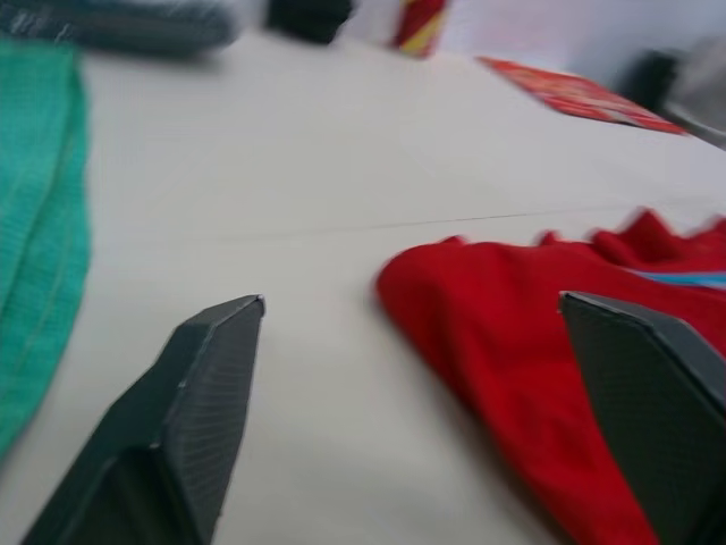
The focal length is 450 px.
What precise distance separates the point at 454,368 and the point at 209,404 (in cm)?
9.0

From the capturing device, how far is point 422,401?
13.2cm

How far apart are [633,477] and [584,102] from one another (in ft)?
1.990

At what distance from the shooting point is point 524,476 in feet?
0.383

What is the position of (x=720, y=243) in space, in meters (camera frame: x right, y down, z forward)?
(0.221, -0.017, 0.271)

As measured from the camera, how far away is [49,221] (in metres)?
0.137

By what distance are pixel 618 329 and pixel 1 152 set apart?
186mm

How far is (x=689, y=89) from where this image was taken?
810mm

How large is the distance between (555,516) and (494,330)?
0.053 meters

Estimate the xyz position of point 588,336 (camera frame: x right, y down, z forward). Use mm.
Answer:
(45, 13, 88)

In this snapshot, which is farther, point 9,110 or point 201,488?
point 9,110

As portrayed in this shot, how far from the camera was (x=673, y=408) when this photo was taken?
6.4 cm

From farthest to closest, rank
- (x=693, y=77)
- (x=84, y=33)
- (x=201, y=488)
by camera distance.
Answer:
(x=693, y=77) > (x=84, y=33) > (x=201, y=488)

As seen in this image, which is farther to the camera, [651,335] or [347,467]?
[347,467]

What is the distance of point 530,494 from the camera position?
11.8 centimetres

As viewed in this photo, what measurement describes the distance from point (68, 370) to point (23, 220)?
0.158ft

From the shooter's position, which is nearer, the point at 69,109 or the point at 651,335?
the point at 651,335

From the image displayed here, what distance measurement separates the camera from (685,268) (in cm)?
23.3

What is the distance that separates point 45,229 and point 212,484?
10.8cm

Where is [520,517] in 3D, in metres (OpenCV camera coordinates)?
(0.040, 0.063, 0.112)

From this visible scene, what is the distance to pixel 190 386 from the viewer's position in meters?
0.062

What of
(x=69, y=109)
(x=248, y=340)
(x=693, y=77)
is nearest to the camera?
(x=248, y=340)

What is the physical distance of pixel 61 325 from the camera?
0.378 ft
